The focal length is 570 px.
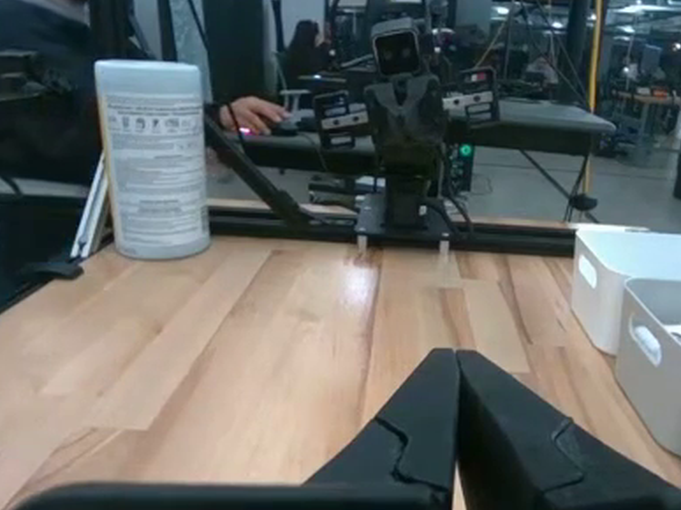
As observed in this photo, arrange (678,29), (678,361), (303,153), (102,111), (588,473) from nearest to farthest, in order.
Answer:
(588,473), (678,361), (102,111), (303,153), (678,29)

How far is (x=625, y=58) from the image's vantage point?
4.378 m

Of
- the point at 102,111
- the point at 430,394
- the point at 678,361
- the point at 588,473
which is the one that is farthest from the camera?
the point at 102,111

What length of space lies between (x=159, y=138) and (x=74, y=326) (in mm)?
225

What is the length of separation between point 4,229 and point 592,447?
2.807 ft

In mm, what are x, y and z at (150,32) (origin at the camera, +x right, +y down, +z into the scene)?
(-248, -294, 787)

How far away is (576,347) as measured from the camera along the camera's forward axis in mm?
478

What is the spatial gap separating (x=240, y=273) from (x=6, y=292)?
216 mm

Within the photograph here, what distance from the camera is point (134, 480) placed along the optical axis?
1.078ft

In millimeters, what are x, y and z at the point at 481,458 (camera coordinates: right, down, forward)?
(20, 28, 77)

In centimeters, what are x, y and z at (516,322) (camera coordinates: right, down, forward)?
(16.8, 6.5, 52.2)

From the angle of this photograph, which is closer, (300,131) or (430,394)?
(430,394)

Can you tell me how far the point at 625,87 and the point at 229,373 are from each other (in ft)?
16.018

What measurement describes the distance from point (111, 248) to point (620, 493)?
70.6cm

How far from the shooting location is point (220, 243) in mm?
722

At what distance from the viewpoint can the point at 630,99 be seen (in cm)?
442.1

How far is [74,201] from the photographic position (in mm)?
783

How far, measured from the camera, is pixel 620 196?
3.805 m

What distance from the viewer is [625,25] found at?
4.323m

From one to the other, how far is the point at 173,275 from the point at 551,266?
435 mm

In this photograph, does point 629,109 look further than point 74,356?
Yes

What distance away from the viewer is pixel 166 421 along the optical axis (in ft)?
1.249

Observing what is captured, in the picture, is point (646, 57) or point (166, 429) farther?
point (646, 57)
